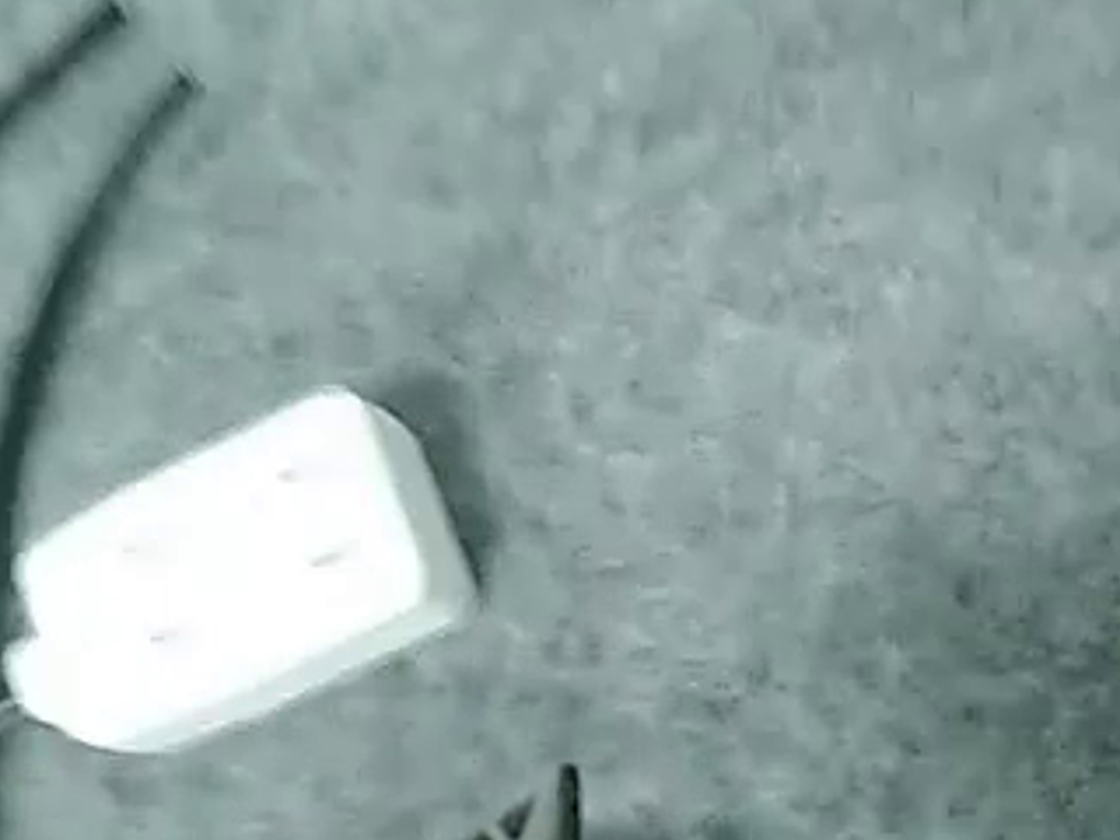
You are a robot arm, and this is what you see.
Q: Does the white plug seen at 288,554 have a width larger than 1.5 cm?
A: Yes.
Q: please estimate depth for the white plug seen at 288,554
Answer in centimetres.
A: Approximately 18.9 cm.
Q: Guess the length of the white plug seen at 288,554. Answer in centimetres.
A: Approximately 5.9 cm.
